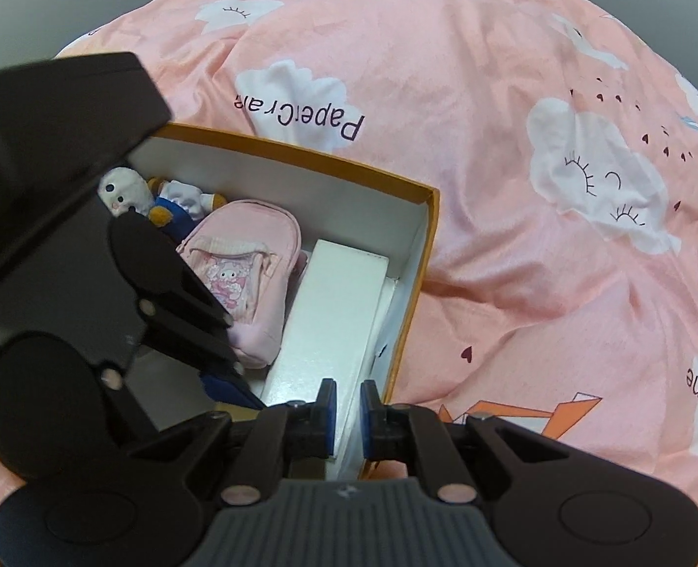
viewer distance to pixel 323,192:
242mm
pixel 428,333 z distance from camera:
295mm
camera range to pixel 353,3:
335mm
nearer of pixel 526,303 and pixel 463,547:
Pixel 463,547
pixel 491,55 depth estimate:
324mm
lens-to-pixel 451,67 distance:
306mm
